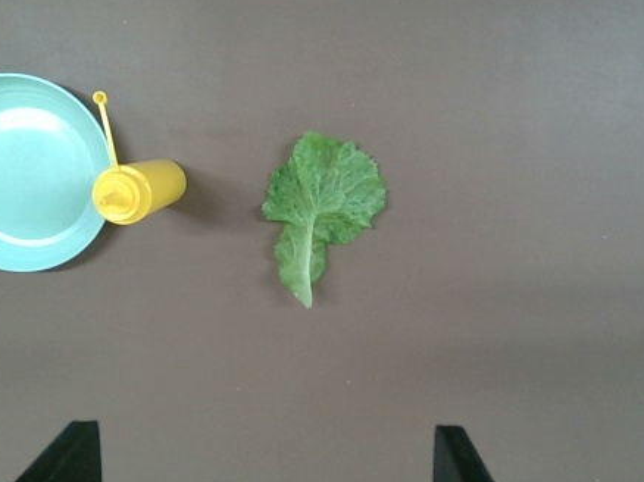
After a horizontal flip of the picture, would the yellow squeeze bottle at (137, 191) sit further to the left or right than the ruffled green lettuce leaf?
right
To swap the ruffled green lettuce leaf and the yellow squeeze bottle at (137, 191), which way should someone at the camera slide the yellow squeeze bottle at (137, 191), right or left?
right
